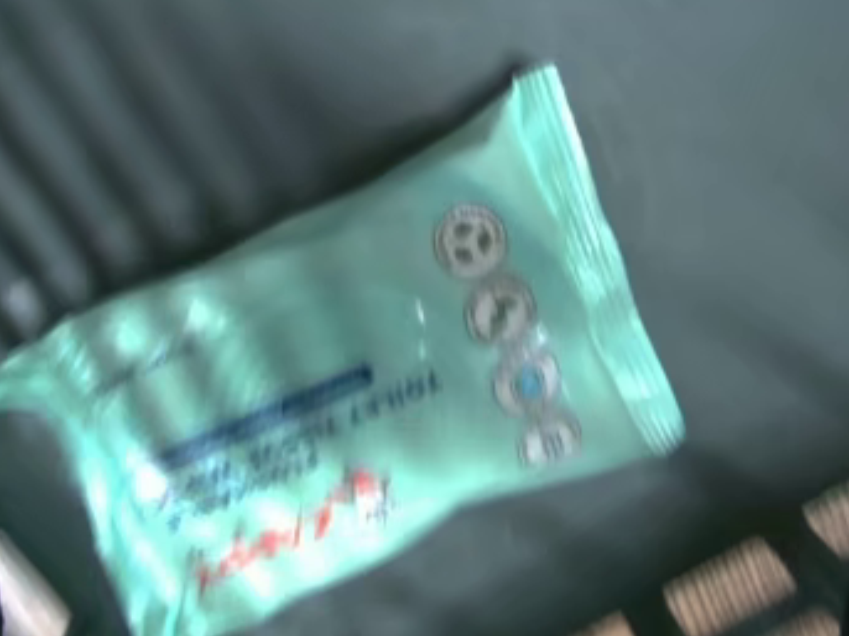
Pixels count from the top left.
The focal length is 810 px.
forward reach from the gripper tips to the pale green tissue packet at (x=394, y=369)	2.7 inches
